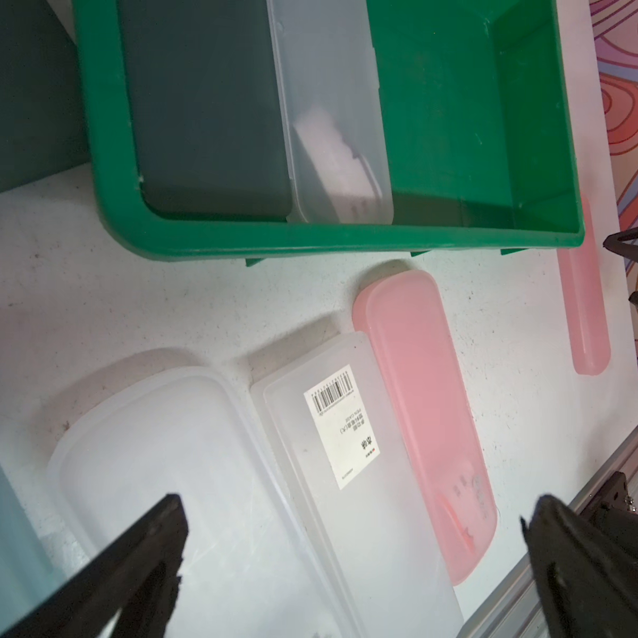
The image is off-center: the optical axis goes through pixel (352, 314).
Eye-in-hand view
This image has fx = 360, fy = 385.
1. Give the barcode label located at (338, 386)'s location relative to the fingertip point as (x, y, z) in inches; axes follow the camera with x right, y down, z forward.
(-0.4, -0.5, 4.0)
